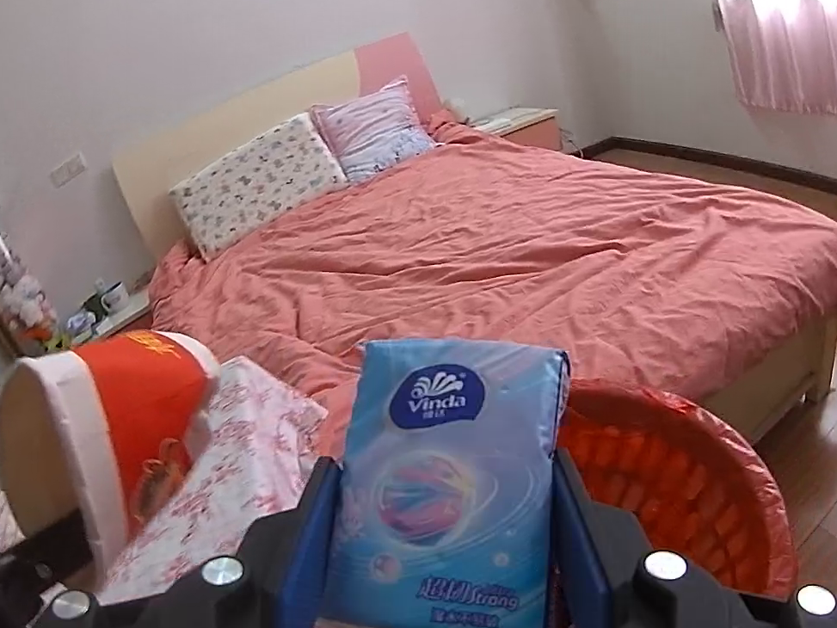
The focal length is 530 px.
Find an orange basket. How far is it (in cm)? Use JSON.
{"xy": [698, 495], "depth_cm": 31.8}
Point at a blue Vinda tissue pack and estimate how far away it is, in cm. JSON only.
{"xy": [449, 487], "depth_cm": 10.5}
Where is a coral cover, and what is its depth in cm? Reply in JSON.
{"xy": [535, 246], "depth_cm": 113.7}
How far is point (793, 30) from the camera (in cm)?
155.2
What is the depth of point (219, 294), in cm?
155.6
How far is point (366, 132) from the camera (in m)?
2.135
